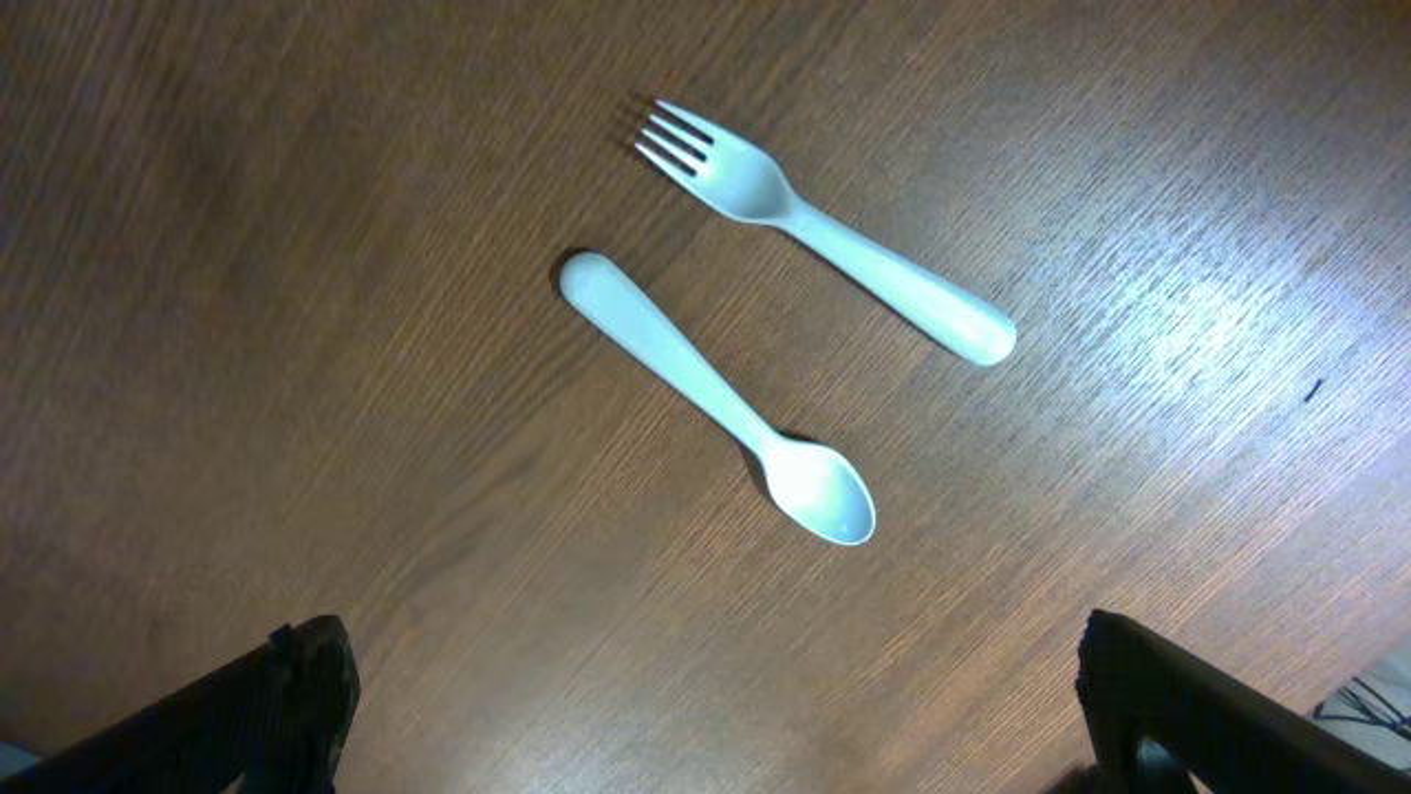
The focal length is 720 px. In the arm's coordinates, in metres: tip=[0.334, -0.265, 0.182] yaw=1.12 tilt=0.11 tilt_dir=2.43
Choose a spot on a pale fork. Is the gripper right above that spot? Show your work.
Pale fork: at (728, 173)
Going straight down, the gripper lands at: (688, 326)
Gap right in the image ≈ 0.014 m
Gap up in the image ≈ 0.057 m
Image right, in the arm's axes = (cos(yaw), sin(yaw)) = (cos(1.12), sin(1.12)) = (0.436, 0.900)
Image up, in the arm's axes = (-sin(yaw), cos(yaw)) = (-0.900, 0.436)
Move = gap right × image right + gap up × image up = 0.014 × (0.436, 0.900) + 0.057 × (-0.900, 0.436) = (-0.045, 0.037) m
Target = tip + move = (0.334, -0.265) + (-0.045, 0.037) = (0.289, -0.228) m
Length of the move = √((-0.045)² + 0.037²) = 0.058 m
Lined up (within 0.02 m)? 0.058 ≥ 0.02, so no
